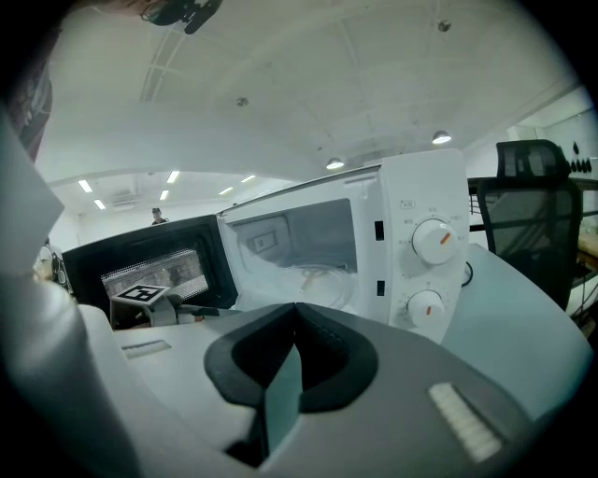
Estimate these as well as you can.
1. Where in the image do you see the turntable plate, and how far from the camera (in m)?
(317, 279), 0.341 metres
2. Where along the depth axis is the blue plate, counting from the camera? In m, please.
can't see any blue plate
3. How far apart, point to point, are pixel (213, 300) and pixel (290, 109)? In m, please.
around 3.494 metres
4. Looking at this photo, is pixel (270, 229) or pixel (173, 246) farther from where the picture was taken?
pixel (270, 229)
